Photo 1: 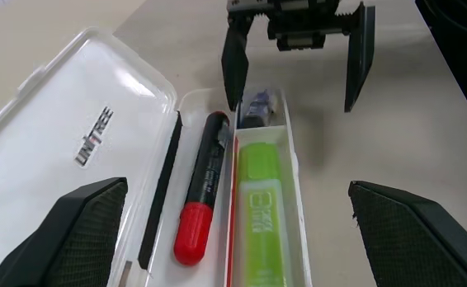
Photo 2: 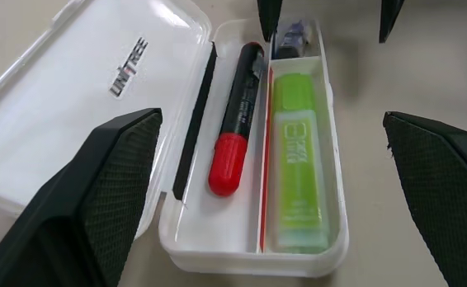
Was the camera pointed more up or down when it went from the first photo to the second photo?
Down
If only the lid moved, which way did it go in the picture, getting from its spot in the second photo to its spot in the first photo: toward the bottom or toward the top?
Toward the bottom
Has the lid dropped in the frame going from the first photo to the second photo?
No
